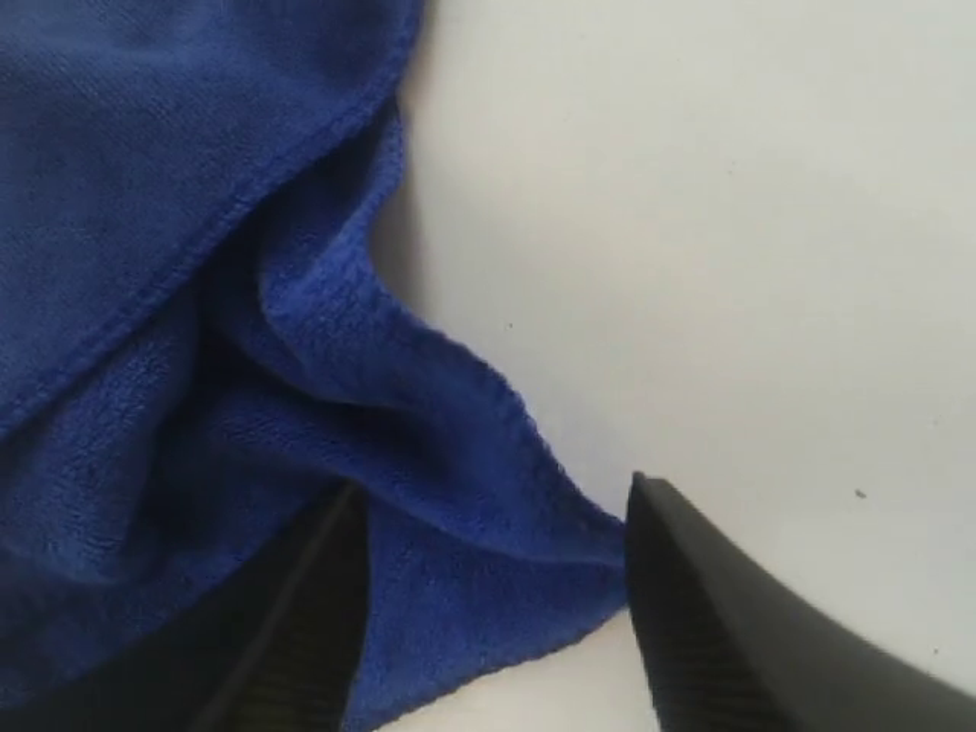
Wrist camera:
The TCP, moving up or down in the tool frame to center on the deep royal-blue terry cloth towel at (211, 357), needs to go 1.2 centimetres up.
In the gripper's forward direction, the gap from the tips to the deep royal-blue terry cloth towel at (211, 357) measures 4.5 centimetres.
With the gripper as reference, the deep royal-blue terry cloth towel at (211, 357) sits to the left.
